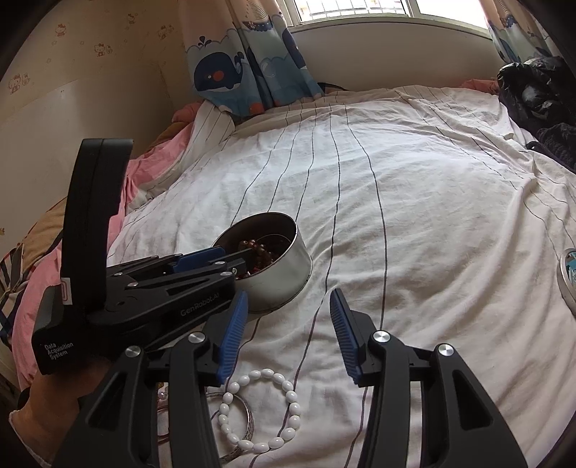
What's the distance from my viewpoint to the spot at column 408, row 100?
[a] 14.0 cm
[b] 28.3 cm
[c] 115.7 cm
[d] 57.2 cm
d

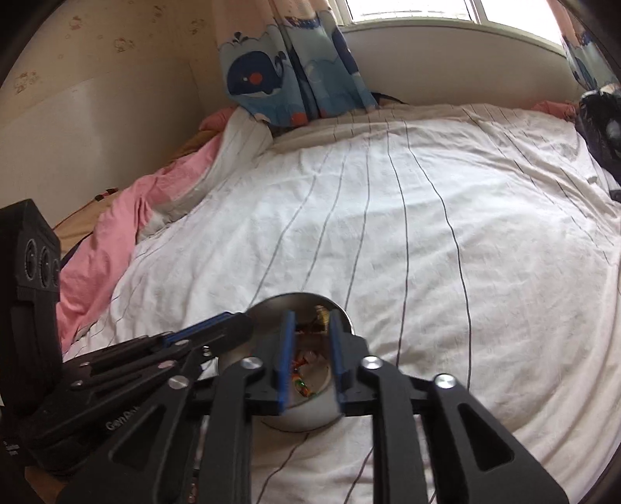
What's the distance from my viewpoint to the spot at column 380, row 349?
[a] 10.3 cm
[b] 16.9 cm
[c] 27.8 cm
b

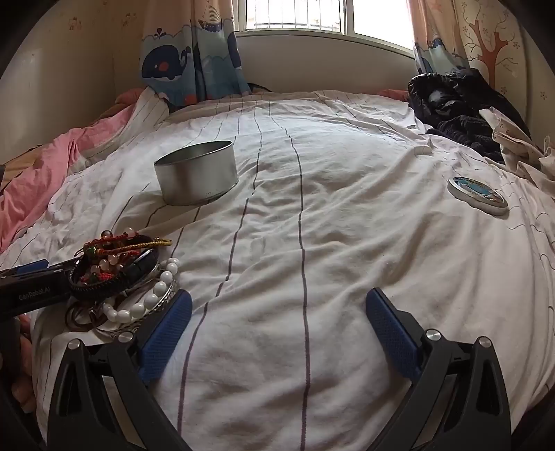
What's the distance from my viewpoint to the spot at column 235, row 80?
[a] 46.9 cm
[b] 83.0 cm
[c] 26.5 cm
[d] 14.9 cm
b

